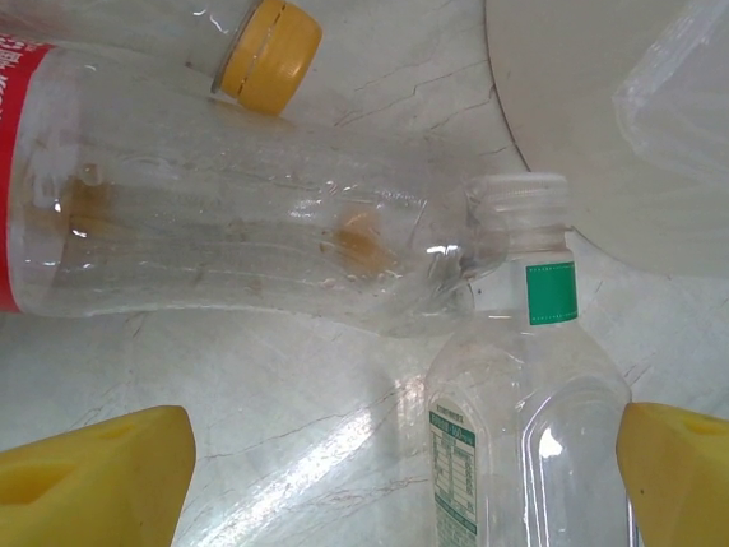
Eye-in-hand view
Prompt: Suppose I rotate this shot 90° clockwise to make it portrait. Will the orange cap located at x=275, y=49 sit lower or higher in the frame than the long bottle located at x=154, y=196?
Response: lower

Prompt: In OpenGL-style texture coordinates with v = 0 at the bottom of the image, which has the greater v, the long bottle located at x=154, y=196 or the orange cap located at x=275, y=49?
Response: the orange cap

Prompt: If a robot sorting these two by position mixed up its rule and ordered them left-to-right instead of right-to-left, which comes first, the orange cap located at x=275, y=49 or the long bottle located at x=154, y=196?
Response: the long bottle

